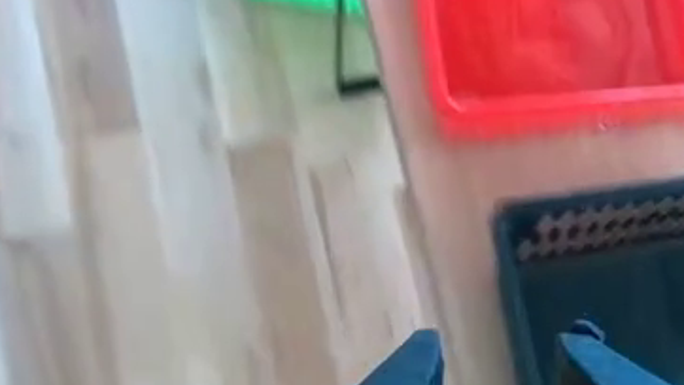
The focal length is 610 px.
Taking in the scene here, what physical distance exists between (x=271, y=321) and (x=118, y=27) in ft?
0.65

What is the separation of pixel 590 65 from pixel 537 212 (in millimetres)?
109

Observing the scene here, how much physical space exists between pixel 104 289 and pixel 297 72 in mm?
168

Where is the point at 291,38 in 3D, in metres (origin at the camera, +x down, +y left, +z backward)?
(-0.095, 0.029, -0.402)

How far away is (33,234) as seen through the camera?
0.36 meters

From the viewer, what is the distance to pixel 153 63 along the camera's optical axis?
0.39 m

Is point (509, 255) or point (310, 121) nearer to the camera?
point (509, 255)

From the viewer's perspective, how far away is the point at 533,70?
0.25m

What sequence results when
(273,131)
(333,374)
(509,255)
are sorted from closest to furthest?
(509,255) < (333,374) < (273,131)

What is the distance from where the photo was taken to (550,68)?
0.834ft

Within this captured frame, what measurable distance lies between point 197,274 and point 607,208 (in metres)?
0.24

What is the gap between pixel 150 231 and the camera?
0.37 metres

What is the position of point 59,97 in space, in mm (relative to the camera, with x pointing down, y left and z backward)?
(-53, 158, -385)

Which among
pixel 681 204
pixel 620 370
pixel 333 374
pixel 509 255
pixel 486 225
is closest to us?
pixel 620 370

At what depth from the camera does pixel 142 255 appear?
36.5 cm

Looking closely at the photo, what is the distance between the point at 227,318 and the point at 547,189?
0.20 m

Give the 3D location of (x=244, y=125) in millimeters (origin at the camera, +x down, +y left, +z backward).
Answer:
(-39, 56, -386)

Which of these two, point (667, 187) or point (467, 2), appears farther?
point (467, 2)

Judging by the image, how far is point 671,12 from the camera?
25.8 cm

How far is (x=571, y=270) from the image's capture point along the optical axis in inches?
8.79

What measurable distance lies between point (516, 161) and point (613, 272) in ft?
0.19

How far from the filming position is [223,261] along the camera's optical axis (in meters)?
0.37
